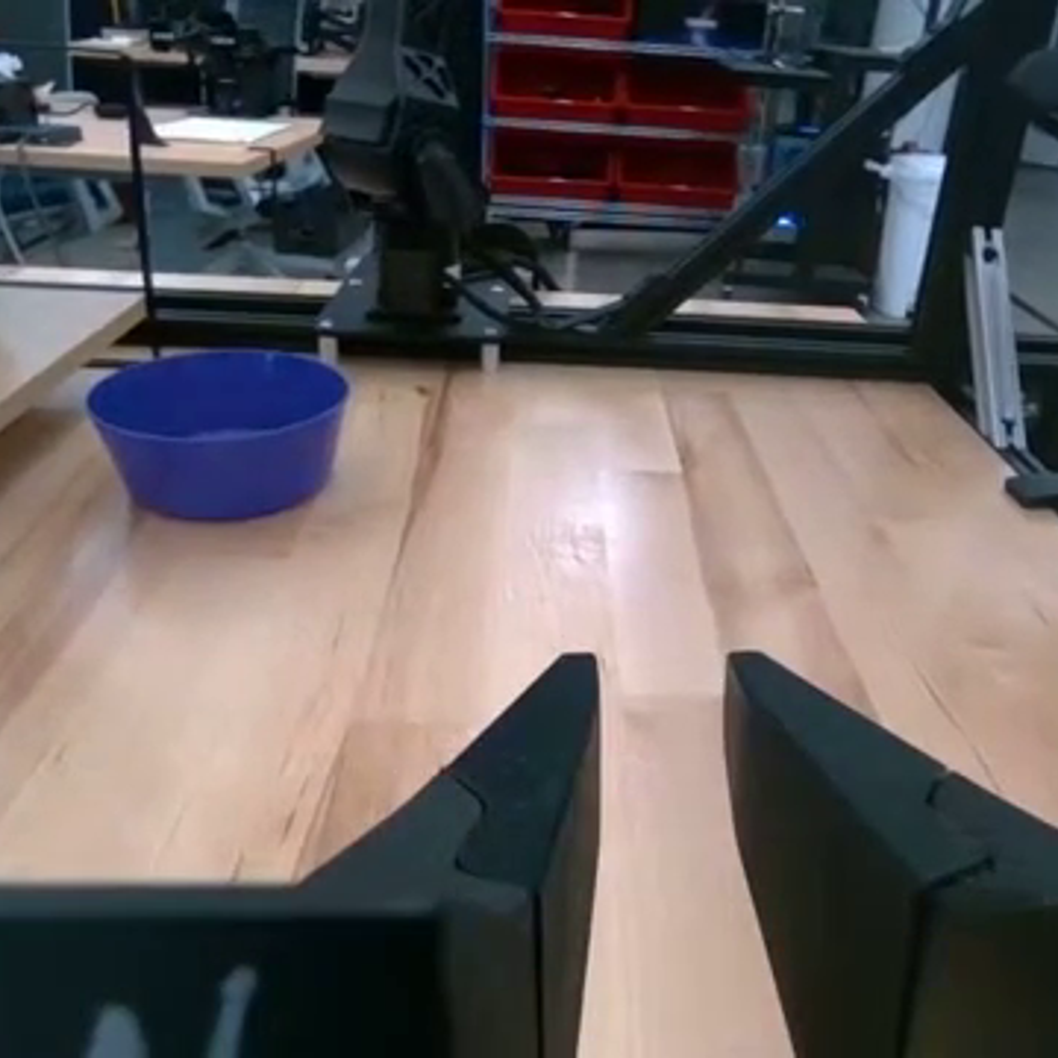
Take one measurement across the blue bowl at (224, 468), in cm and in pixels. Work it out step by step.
Actual size ≈ 10.1 cm
Edges: (101, 436), (336, 436)
Size in the image = 336 − 101 = 235 px
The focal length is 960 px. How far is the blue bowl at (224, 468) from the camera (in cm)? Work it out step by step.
Distance from the camera = focal length × actual size ÷ size in the image = 960 × 10.1 ÷ 235 = 41.3 cm
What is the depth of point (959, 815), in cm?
6.7
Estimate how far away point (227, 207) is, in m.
2.815
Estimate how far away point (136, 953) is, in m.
0.035
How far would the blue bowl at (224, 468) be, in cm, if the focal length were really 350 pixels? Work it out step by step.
Distance from the camera = focal length × actual size ÷ size in the image = 350 × 10.1 ÷ 235 = 15.0 cm
